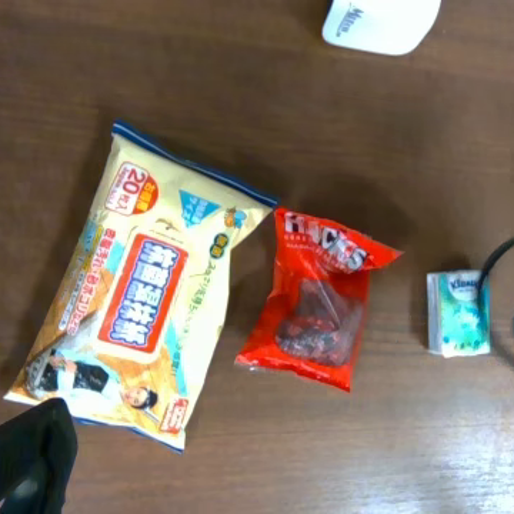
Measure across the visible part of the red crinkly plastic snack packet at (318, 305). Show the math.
Actual size ≈ 12.3 cm
Edges: (300, 374), (340, 225)
Size in the image = sqrt((340 - 300)^2 + (374 - 225)^2) = 154 px
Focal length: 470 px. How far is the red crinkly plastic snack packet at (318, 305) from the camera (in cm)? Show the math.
Depth = focal length * actual size / size in the image = 470 * 12.3 / 154 = 37.5 cm
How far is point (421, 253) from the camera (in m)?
0.440
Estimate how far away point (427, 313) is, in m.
0.439
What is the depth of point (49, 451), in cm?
8.6
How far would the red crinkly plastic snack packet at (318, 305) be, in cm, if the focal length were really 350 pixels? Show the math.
Depth = focal length * actual size / size in the image = 350 * 12.3 / 154 = 28.0 cm
